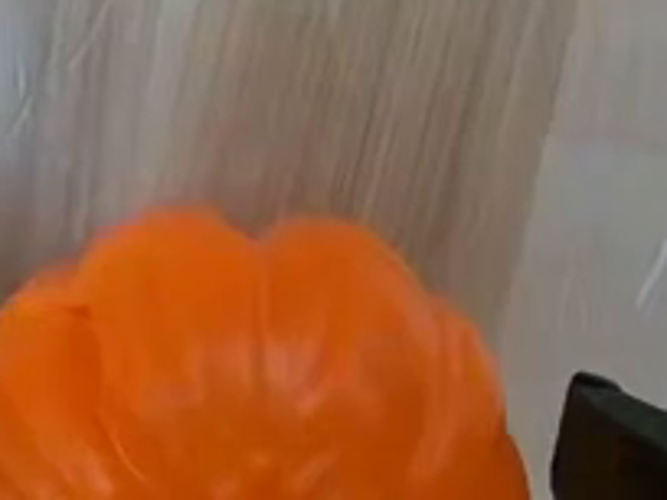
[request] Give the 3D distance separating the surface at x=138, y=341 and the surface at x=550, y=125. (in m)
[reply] 0.059 m.
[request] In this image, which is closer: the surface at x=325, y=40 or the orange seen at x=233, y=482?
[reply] The orange seen at x=233, y=482.
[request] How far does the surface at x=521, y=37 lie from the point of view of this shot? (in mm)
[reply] 118 mm.
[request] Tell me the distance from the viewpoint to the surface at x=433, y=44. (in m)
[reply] 0.117 m.
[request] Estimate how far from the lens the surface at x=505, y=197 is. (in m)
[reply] 0.121 m.
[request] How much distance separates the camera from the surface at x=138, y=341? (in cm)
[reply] 8.1 cm.
